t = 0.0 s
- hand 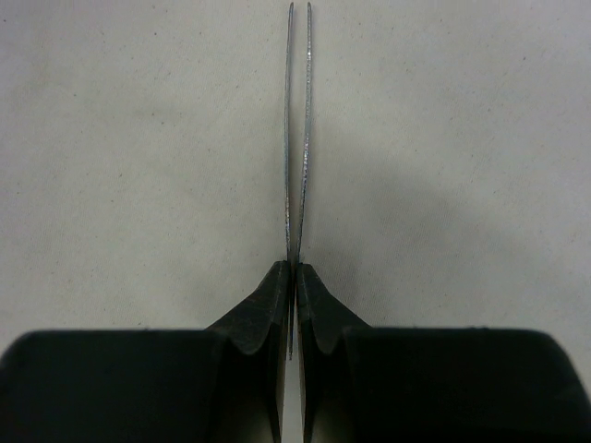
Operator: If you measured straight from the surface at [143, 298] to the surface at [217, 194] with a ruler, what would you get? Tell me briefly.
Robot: roughly 55 millimetres
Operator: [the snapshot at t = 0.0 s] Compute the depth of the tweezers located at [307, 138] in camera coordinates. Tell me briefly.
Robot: About 141 millimetres from the camera.
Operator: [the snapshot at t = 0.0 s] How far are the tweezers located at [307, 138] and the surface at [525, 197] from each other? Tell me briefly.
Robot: Somewhere around 89 millimetres.
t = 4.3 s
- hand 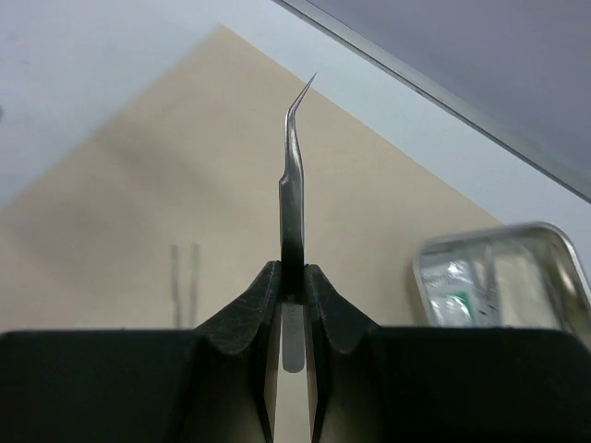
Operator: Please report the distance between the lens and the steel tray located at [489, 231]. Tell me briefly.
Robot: 348 millimetres, roughly.
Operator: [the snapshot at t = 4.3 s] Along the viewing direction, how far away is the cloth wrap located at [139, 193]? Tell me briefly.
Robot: I'd estimate 359 millimetres.
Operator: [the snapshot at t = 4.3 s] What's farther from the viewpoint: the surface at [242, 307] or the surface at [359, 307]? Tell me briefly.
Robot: I think the surface at [359, 307].
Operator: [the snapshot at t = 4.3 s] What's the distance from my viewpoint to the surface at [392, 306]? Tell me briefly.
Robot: Maybe 345 millimetres.
